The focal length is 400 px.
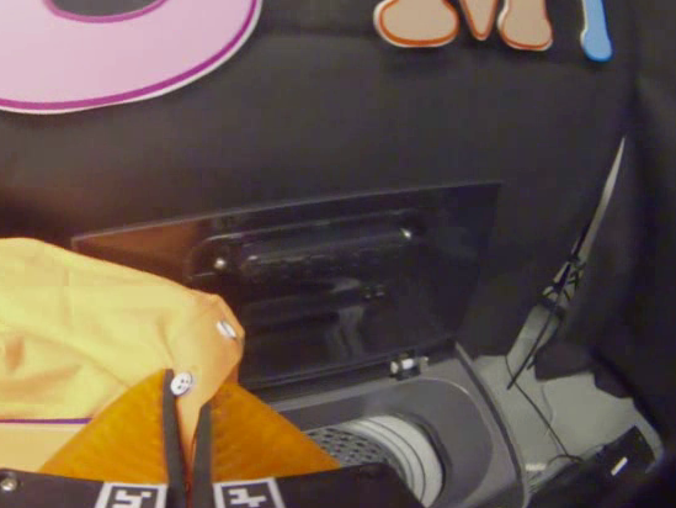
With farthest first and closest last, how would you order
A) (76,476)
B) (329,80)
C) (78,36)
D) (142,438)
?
1. (329,80)
2. (78,36)
3. (142,438)
4. (76,476)

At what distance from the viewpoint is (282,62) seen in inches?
10.33

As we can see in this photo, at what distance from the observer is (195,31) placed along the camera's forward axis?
223mm

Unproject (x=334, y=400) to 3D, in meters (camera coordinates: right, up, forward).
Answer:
(0.006, -0.164, 0.380)

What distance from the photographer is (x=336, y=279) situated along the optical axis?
1.014ft

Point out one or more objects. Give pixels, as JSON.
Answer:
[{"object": "small black box", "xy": [581, 481]}]

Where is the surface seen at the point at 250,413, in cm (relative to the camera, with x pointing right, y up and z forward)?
(-2.3, -5.7, 11.4)

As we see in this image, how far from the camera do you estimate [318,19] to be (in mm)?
257

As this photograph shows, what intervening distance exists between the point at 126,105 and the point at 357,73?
0.183 m

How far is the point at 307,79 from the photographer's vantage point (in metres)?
0.279

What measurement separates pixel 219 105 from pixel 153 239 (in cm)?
12.1

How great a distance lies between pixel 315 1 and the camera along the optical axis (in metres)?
0.250

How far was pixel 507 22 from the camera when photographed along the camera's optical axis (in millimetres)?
345

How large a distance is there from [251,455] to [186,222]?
0.596 feet

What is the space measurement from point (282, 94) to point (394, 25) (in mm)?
128

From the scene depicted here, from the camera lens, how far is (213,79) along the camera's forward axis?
0.813 ft

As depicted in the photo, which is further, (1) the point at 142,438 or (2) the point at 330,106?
(2) the point at 330,106
